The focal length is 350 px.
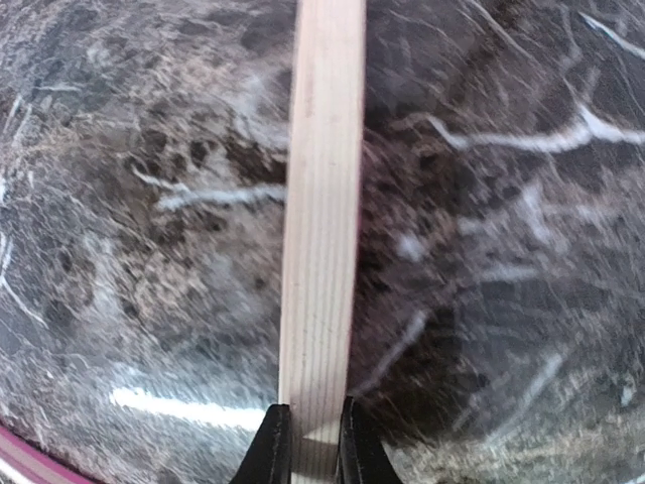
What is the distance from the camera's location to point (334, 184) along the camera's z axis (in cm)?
8.8

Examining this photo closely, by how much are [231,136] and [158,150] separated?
2.9cm

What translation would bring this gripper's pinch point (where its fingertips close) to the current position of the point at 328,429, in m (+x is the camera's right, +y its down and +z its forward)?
(0.003, -0.007, -0.018)

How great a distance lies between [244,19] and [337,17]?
38 mm

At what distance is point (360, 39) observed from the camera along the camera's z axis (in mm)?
89

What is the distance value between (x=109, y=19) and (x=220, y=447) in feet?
0.615

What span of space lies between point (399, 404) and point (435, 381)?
14 millimetres

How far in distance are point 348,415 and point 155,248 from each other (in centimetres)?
8.4

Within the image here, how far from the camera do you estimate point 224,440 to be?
112 mm

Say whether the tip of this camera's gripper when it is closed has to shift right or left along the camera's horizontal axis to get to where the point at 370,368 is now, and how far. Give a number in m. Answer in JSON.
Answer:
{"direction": "right", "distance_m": 0.018}

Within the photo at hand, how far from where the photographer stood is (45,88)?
0.122m

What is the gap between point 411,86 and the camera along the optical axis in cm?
9.7

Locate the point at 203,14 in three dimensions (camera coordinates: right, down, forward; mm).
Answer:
(-42, -87, 107)

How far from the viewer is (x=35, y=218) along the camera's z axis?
0.124 meters

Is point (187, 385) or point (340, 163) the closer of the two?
point (340, 163)

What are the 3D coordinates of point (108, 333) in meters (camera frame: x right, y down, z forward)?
(-0.082, 0.036, 0.119)

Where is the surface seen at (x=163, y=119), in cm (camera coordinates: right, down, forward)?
(-5.4, -4.4, 11.1)

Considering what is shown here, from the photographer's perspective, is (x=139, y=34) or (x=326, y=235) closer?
(x=326, y=235)

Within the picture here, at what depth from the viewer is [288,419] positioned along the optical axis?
8.0cm

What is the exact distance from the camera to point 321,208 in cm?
8.8

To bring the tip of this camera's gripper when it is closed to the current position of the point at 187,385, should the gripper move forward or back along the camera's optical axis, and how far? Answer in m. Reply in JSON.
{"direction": "forward", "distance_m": 0.020}

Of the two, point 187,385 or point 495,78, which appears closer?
point 495,78

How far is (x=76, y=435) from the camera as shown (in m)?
0.127

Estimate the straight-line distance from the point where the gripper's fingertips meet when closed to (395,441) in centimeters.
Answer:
3.3

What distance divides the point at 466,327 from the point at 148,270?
0.356 feet
